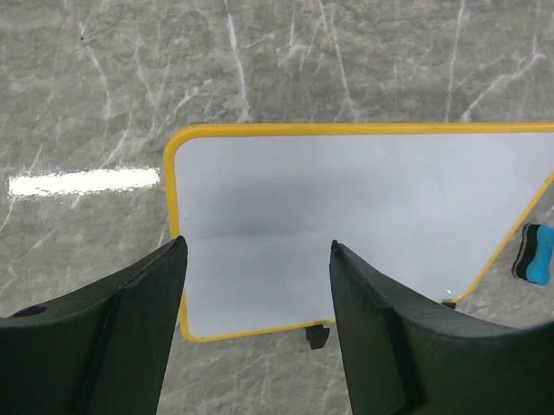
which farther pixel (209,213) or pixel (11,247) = pixel (11,247)
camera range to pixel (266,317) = 0.315 metres
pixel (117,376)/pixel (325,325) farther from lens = pixel (325,325)
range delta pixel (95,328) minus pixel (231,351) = -0.271 metres
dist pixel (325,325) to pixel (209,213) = 0.211 metres
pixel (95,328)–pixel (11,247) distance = 0.282 metres
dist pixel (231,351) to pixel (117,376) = 0.279 metres
